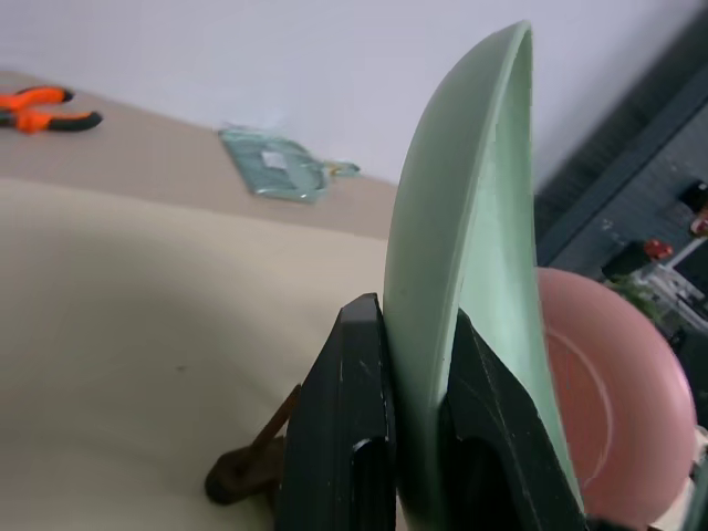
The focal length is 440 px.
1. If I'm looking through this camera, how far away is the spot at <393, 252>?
~7.8 centimeters
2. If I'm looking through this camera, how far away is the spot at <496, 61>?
~7.4 centimeters
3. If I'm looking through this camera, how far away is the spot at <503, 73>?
~7.1 centimeters
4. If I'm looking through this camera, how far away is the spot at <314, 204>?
~61.4 centimeters
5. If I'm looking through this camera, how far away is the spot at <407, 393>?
~6.6 centimeters
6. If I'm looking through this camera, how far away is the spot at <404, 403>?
~6.6 centimeters
